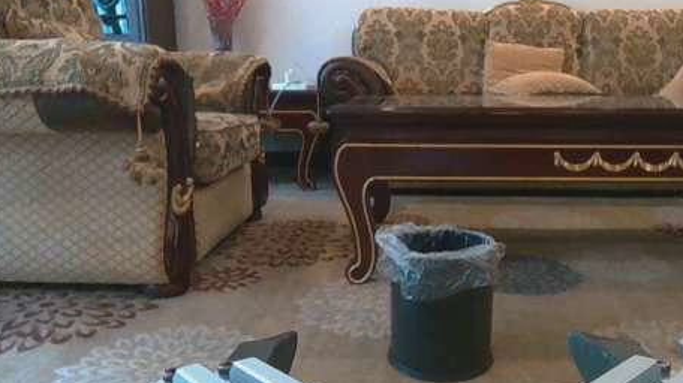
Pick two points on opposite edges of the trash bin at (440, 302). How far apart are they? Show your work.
True size ≈ 34.1 cm
Edges: (440, 226), (440, 380)
Apparent size = 380 − 226 = 154 px
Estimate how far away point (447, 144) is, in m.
1.64
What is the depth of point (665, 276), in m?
1.80
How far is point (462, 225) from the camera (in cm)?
238.5
